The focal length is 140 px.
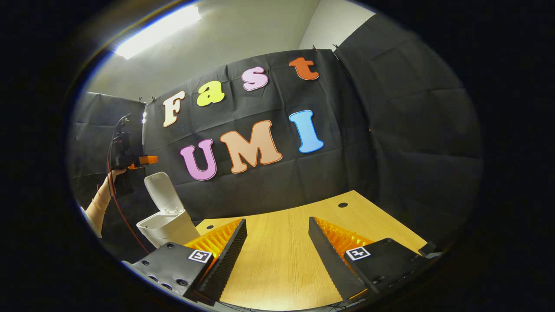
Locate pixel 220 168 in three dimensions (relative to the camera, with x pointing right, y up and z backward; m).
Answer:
(-0.365, 0.005, -0.919)

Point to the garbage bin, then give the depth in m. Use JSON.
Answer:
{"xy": [167, 225], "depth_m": 0.347}

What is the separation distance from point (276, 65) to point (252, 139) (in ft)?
2.371

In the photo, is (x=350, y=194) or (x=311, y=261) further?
(x=350, y=194)

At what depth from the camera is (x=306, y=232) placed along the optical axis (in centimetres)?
58.3

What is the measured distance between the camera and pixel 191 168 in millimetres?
923

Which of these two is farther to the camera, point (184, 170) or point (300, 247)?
point (184, 170)

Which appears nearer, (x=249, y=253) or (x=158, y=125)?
(x=249, y=253)

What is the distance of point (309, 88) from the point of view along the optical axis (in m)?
0.859

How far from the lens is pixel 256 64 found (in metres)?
0.850

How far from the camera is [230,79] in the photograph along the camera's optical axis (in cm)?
86.4

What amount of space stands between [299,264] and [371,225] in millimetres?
344

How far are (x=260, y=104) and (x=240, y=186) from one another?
0.648 metres

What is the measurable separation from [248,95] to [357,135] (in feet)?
2.762

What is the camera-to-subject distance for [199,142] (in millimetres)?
903

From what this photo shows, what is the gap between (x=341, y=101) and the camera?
0.859 metres

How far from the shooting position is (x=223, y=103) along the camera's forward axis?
0.881 metres

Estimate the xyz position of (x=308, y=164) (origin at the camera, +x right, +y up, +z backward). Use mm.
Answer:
(218, 33, -903)
